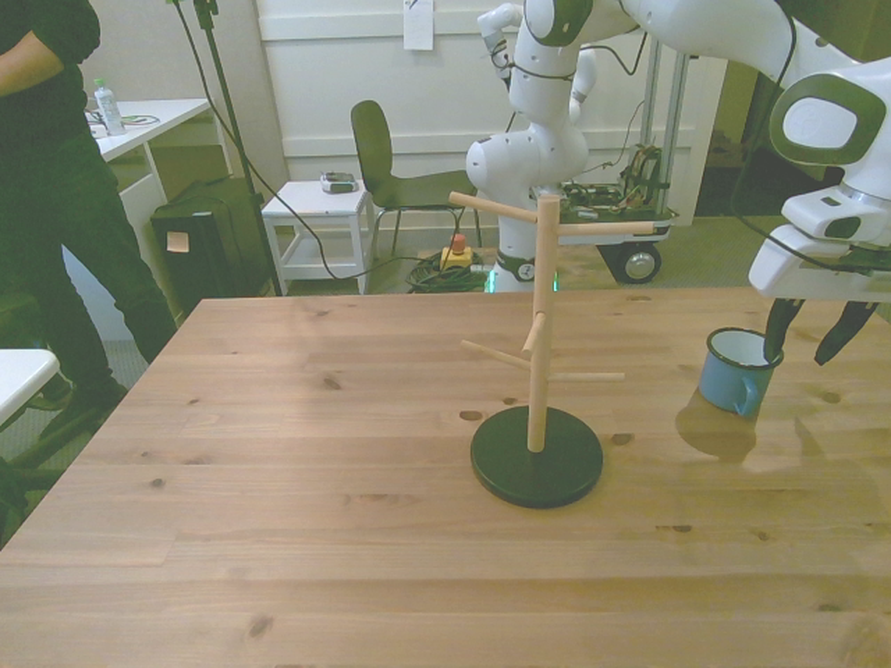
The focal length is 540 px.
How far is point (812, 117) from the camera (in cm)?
54.9
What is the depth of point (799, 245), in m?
0.561
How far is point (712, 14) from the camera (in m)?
0.633
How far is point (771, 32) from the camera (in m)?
0.654
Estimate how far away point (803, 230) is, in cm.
55.7
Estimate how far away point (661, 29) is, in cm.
66.3
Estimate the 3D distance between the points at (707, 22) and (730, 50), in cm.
6.1
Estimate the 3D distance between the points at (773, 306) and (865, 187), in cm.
15.8
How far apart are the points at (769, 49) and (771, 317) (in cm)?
33.4
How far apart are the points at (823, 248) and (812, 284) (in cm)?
5.0
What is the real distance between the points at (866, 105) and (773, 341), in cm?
26.6
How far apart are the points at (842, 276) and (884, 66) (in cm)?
20.9
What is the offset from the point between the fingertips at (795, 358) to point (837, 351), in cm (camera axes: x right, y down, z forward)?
4.0, -0.9, -1.7
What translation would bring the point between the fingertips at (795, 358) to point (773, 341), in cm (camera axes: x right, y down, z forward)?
-4.7, -2.2, -3.0
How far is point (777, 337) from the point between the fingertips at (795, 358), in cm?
6.2
